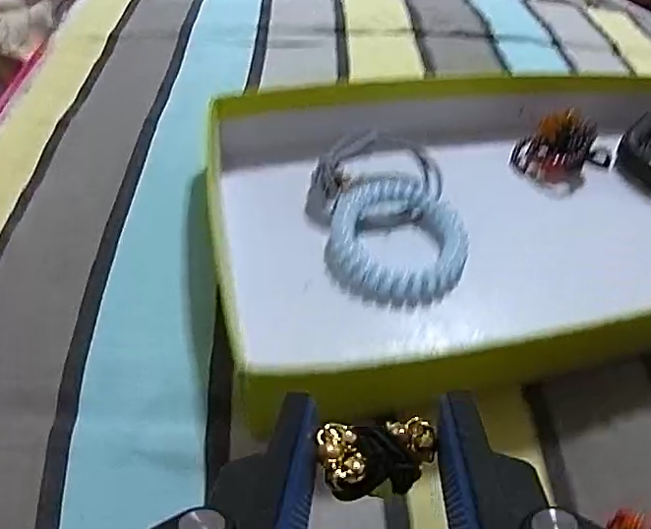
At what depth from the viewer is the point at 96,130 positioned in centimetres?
29.5

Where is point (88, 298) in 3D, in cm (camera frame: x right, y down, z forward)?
(-8.9, 1.3, 21.6)

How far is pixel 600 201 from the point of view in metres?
0.261

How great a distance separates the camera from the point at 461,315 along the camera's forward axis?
21.2 cm

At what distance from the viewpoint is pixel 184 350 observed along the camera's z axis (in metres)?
0.201

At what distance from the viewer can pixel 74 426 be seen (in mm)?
178

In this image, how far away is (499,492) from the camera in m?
0.082

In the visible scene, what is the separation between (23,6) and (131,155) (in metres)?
0.455

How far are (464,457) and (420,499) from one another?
0.085 metres

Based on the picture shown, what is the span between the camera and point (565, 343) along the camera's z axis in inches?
6.91

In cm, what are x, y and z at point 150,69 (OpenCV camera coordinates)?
(-10.7, -11.6, 34.1)

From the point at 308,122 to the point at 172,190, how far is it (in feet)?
0.227

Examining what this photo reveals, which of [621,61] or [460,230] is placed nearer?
[460,230]

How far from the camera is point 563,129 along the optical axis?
26.9cm

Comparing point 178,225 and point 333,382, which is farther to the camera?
point 178,225

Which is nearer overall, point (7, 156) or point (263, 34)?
point (7, 156)

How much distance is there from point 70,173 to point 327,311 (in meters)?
0.148
